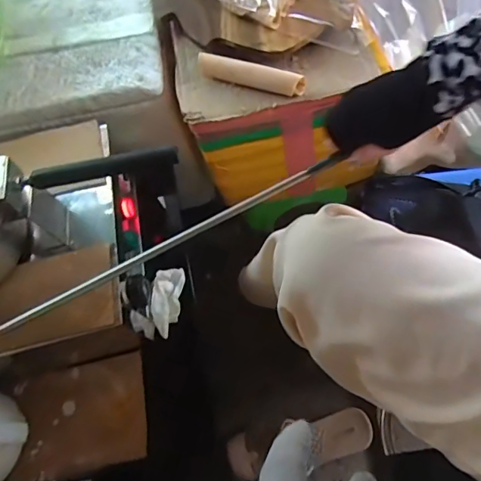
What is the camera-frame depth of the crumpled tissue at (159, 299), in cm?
60.2
